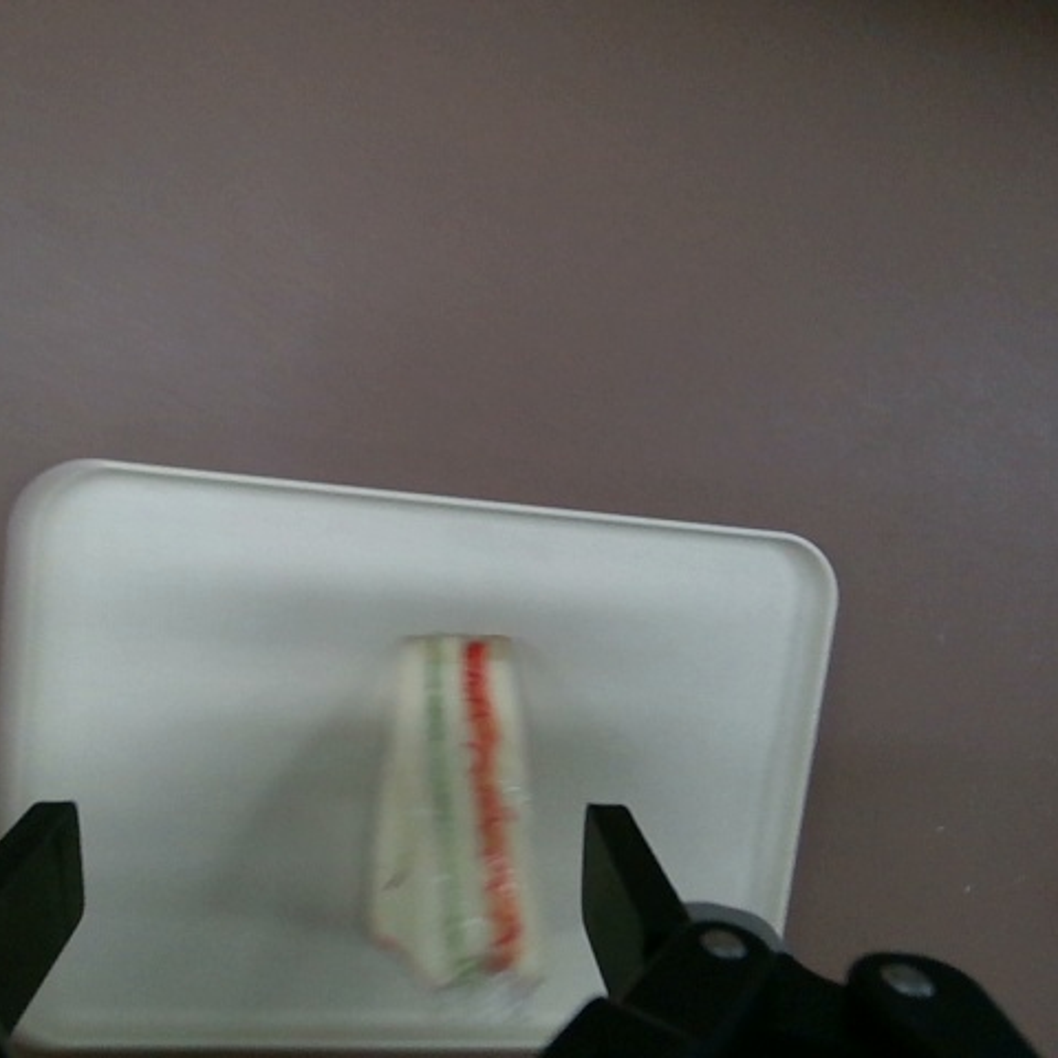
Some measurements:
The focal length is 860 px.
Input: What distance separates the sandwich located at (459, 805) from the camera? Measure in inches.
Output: 14.1 in
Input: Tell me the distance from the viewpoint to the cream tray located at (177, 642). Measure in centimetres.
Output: 37.5 cm
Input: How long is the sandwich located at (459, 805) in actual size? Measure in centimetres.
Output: 14.3 cm
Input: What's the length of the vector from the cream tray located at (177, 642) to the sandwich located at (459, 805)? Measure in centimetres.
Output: 14.0 cm
